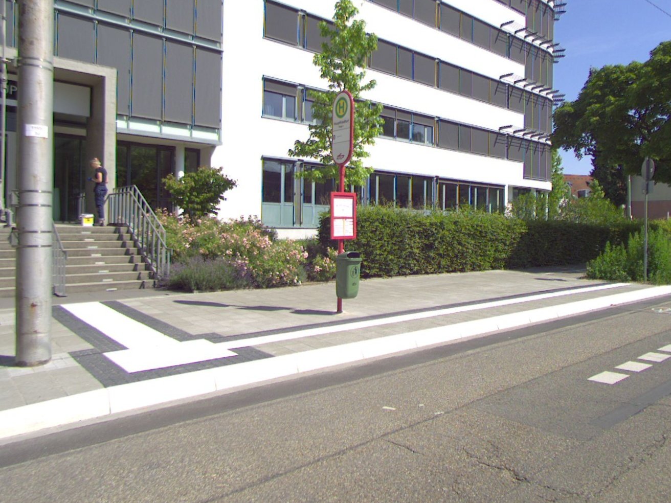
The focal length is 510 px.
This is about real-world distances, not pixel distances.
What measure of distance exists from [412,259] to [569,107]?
1190 cm

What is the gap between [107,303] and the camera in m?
8.67

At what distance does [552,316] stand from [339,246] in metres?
5.22

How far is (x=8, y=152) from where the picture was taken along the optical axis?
13.4 metres

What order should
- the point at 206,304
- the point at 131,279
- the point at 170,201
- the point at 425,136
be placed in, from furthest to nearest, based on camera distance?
the point at 425,136, the point at 170,201, the point at 131,279, the point at 206,304

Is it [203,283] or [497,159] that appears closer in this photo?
[203,283]

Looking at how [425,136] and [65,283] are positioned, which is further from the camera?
[425,136]

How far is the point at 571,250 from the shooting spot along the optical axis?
66.2 feet

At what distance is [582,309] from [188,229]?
8772mm

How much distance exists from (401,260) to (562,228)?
9191 mm

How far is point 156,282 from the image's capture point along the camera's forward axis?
1027 cm

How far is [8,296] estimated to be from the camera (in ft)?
30.4

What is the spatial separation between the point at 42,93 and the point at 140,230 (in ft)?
18.3

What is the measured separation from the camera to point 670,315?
29.5 feet

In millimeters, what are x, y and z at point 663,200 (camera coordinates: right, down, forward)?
(40834, -6181, 62818)

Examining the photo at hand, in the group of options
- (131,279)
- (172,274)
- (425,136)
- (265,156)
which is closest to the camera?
(172,274)

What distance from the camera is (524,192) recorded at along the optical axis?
94.9 feet

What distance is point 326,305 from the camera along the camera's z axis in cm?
889

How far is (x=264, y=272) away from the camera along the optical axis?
11.0 meters

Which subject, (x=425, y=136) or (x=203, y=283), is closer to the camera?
(x=203, y=283)

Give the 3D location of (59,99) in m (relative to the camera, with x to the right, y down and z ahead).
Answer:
(-7.84, -4.15, 14.23)

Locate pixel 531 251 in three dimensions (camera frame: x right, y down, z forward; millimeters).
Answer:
(7095, -2, 18427)

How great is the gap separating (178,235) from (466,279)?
740cm
